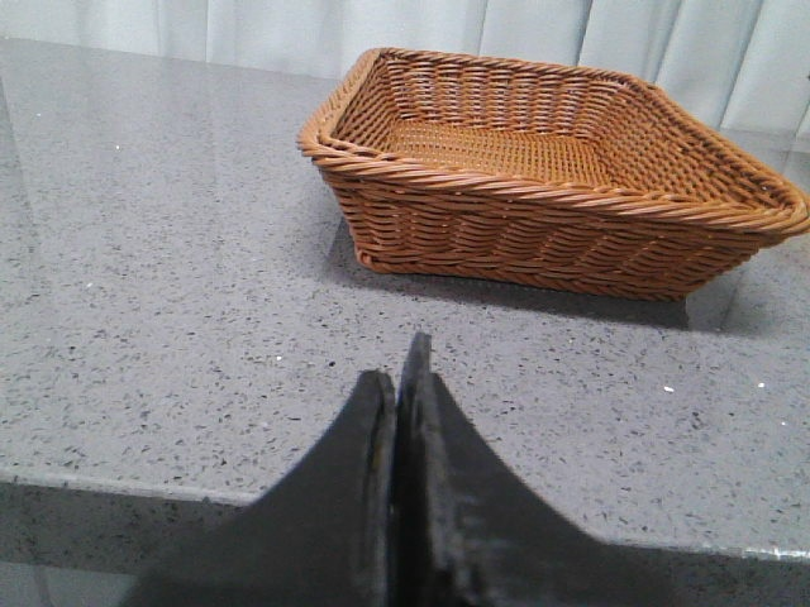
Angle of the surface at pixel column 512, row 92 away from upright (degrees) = 14
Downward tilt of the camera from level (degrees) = 30
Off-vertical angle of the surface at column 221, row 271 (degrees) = 90
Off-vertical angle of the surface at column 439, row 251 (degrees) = 25
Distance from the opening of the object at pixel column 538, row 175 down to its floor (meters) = 0.059
